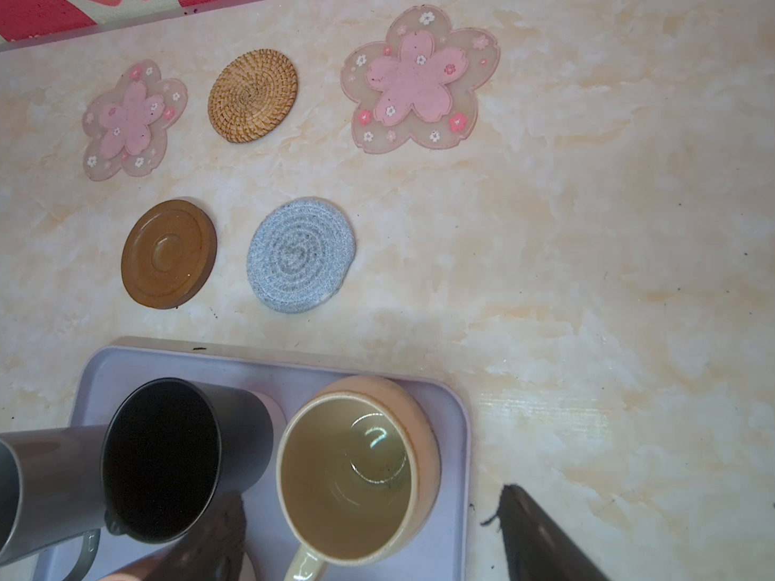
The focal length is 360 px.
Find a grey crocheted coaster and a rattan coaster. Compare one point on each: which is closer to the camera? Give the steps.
Grey crocheted coaster: pixel (301, 255), depth ≈ 33.3 cm
Rattan coaster: pixel (251, 98), depth ≈ 38.9 cm
Compare the depths: 33.3 < 38.9
Closer to the camera: grey crocheted coaster
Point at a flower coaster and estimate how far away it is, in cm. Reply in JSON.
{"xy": [410, 78], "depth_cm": 34.9}
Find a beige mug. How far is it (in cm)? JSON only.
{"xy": [357, 476], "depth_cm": 27.2}
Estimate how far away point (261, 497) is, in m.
0.299
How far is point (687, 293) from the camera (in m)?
0.255
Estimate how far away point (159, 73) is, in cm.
43.9
